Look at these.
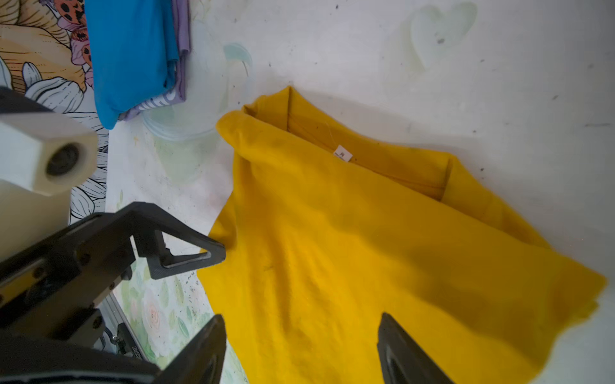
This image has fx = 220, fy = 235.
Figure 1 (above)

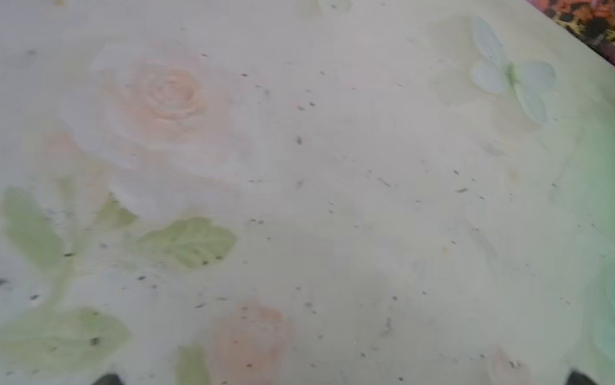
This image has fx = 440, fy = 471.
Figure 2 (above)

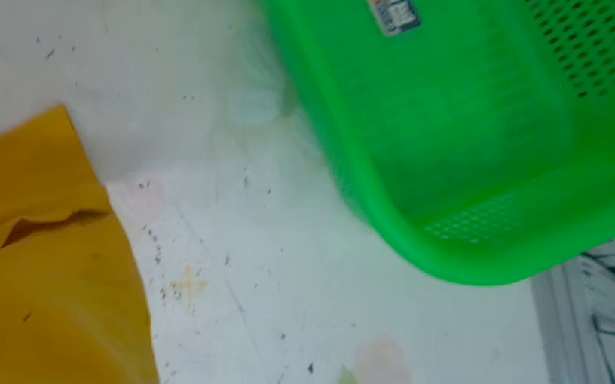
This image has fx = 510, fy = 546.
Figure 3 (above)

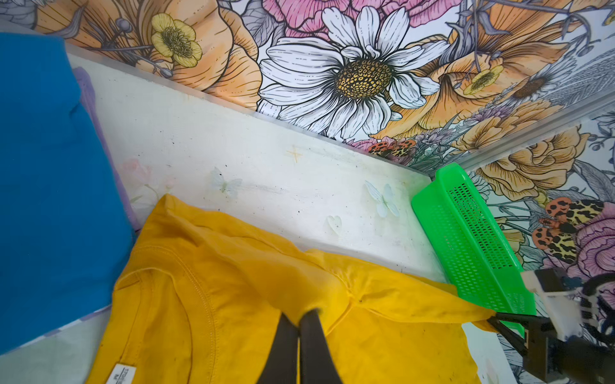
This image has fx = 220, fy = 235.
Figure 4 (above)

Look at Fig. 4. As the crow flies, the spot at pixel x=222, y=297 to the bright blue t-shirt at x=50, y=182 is 16.5 cm.
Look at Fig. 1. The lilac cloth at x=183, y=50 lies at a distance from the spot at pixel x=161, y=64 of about 3.2 cm.
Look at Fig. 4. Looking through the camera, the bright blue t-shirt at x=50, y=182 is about 15.7 cm away.
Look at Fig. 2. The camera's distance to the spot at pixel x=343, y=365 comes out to 26.4 cm.
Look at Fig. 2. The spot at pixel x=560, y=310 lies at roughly 32.4 cm from the camera.
